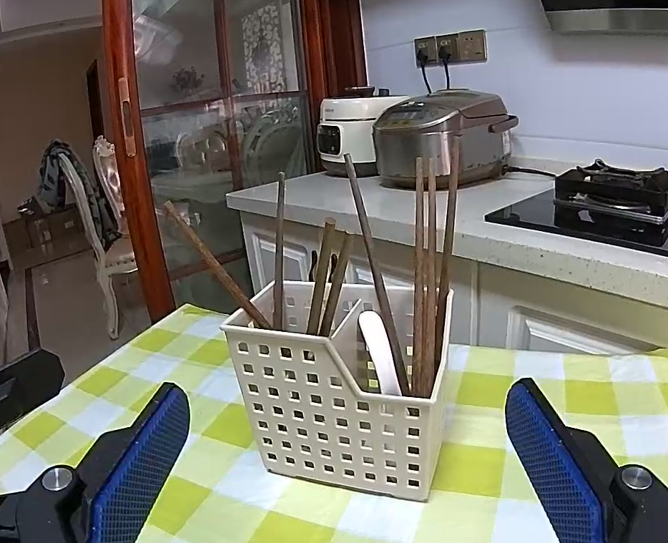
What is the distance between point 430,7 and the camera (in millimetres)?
1154

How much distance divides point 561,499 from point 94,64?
5.826 meters

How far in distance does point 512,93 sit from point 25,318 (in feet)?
10.690

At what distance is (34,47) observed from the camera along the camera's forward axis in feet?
12.346

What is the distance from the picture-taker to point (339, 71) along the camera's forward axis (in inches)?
57.53

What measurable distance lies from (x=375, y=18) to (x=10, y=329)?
2.957 m

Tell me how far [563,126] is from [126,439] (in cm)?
116.9

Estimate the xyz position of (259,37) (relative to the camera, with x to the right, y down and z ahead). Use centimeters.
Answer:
(-25.3, -78.2, 132.1)

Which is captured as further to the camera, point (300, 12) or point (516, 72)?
point (300, 12)

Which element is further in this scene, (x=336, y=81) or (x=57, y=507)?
(x=336, y=81)

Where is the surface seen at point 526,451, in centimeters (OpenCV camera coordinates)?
(5.1, 4.8, 10.4)

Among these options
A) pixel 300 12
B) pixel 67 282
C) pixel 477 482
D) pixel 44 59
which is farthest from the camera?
pixel 44 59

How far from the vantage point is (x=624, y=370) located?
1.333 feet

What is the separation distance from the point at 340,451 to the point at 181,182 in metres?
1.135

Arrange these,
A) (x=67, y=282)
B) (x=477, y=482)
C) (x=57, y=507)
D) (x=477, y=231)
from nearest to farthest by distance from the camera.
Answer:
(x=57, y=507) → (x=477, y=482) → (x=477, y=231) → (x=67, y=282)

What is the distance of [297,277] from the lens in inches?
42.33

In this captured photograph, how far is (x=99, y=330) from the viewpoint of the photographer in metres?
2.371

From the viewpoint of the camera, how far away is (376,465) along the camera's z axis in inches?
11.80

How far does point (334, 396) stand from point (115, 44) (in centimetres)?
115.9

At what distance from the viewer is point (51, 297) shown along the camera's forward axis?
3.005 meters

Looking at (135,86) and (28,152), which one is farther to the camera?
(28,152)

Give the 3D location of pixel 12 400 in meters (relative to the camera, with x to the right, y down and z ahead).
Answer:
(-0.105, 0.042, 0.112)

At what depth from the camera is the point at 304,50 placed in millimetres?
1409
